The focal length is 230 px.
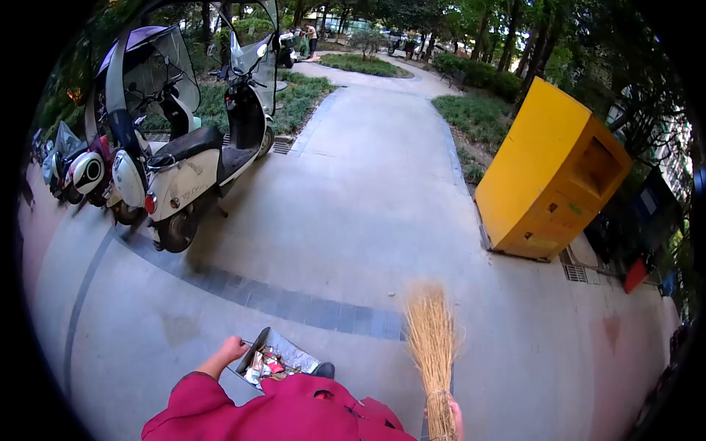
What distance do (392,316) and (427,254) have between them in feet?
1.91

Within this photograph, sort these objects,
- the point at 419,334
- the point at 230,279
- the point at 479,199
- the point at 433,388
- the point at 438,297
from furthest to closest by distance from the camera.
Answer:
the point at 479,199 > the point at 230,279 > the point at 438,297 > the point at 419,334 > the point at 433,388

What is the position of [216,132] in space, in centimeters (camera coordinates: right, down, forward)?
(-100.5, -59.6, 122.0)

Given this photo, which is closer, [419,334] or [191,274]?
[419,334]

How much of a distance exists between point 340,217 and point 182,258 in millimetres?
1287

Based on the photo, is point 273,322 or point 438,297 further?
point 273,322

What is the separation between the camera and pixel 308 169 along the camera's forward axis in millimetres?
2142

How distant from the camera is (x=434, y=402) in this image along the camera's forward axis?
425 mm

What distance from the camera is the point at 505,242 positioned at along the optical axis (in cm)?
174.7

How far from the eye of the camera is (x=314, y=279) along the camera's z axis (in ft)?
4.71

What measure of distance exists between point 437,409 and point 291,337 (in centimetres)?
94.7

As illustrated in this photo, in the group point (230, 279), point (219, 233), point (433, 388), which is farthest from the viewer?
point (219, 233)

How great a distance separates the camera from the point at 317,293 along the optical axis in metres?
1.36

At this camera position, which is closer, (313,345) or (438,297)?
(438,297)

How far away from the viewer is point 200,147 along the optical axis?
3.448 ft

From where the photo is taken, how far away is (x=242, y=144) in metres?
1.70

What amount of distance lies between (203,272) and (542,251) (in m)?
2.91

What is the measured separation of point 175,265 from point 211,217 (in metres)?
0.48

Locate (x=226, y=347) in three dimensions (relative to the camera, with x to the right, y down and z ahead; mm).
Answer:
(-359, 333, 439)

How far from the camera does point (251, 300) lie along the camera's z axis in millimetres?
1225

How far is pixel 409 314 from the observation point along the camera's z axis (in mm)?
872

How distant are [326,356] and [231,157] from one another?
1702 mm

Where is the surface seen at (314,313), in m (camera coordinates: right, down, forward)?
(-0.305, 0.571, 1.288)
